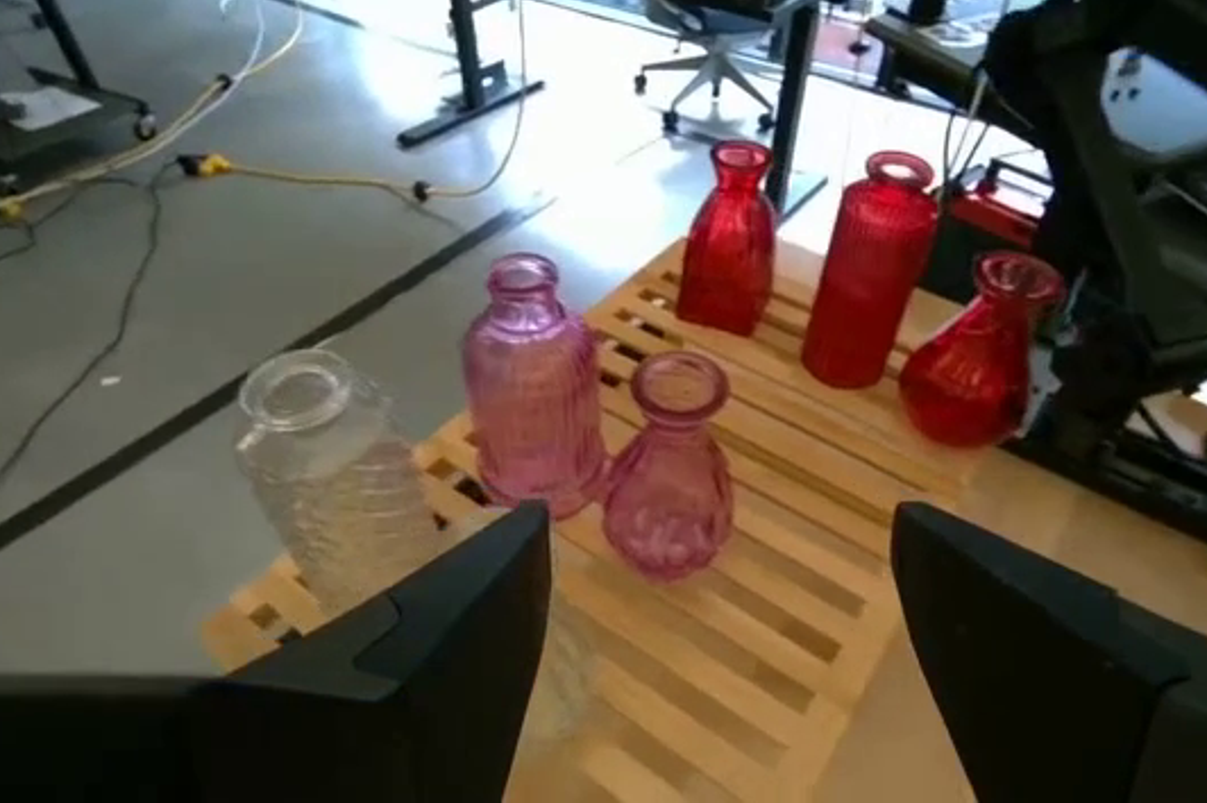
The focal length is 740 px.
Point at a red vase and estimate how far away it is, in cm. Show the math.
Location: (729, 239)
Endpoints: (719, 327), (746, 142)
Size in pixels = √((746 - 719)² + (327 - 142)²) = 187 px
True size ≈ 11.3 cm
Depth = focal length × true size / size in pixels = 740 × 11.3 / 187 = 44.7 cm
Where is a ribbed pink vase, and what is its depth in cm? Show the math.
Location: (527, 339)
Endpoints: (467, 394), (598, 378)
Size in pixels = √((598 - 467)² + (394 - 378)²) = 132 px
True size ≈ 5.8 cm
Depth = focal length × true size / size in pixels = 740 × 5.8 / 132 = 32.5 cm
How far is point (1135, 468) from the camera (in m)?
0.600
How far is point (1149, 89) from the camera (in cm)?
83.0
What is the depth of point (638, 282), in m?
0.511
